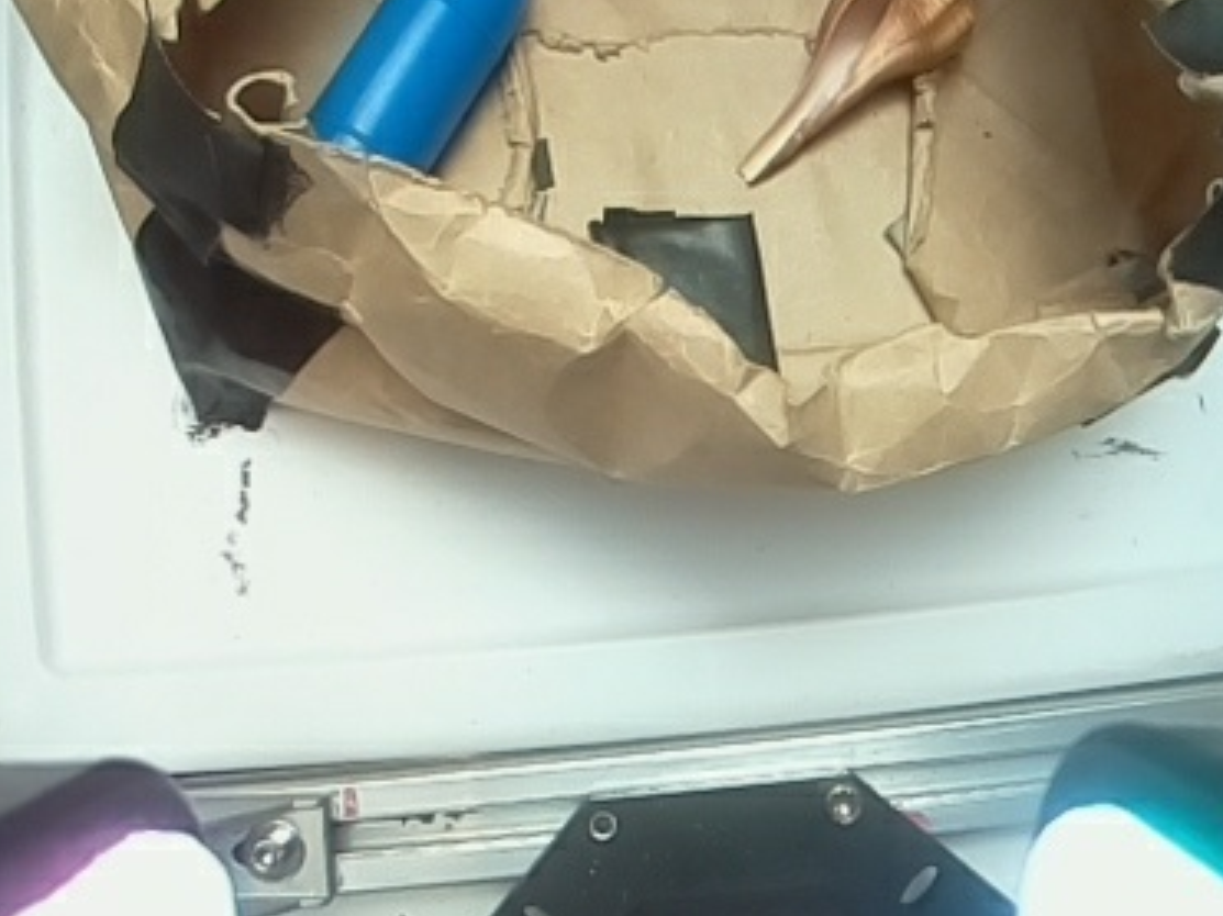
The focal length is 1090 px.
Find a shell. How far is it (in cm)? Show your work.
Position in the image: (871, 41)
Edges: (831, 0), (889, 88)
Apparent size = sqrt((889 - 831)**2 + (88 - 0)**2) = 105 px
Real size ~ 2.8 cm
Depth = focal length * real size / apparent size = 1090 * 2.8 / 105 = 29.1 cm
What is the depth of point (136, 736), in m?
0.288
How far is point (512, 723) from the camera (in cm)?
28.6
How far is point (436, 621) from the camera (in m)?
0.288
